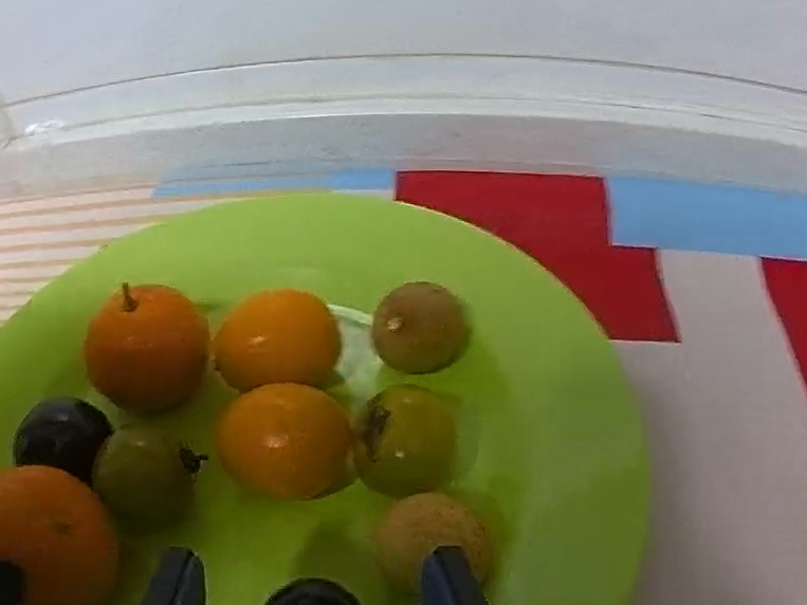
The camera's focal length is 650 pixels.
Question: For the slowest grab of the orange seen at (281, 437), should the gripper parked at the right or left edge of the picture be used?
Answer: right

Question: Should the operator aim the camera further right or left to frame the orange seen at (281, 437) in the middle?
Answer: left

